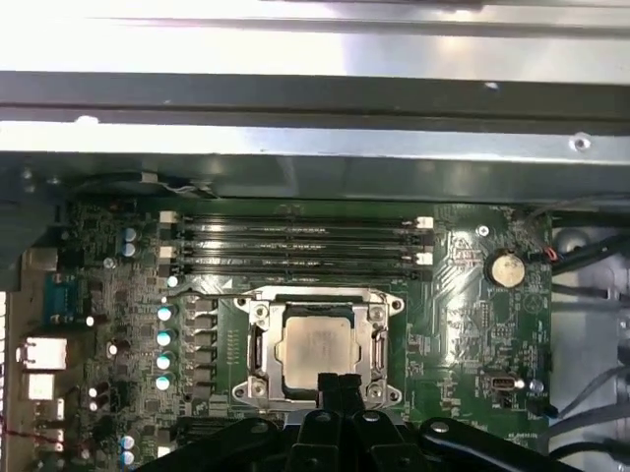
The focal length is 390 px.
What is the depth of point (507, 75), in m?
0.091
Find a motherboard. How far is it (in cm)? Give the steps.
Pixel: (195, 317)
Opposite edges: (31, 334), (549, 334)
Span in pixels = 549 - 31 = 518 px
Real span ≈ 30.2 cm
Depth = focal length × real span / span in pixels = 390 × 30.2 / 518 = 22.7 cm
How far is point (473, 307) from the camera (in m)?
0.238
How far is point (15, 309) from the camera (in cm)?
20.6
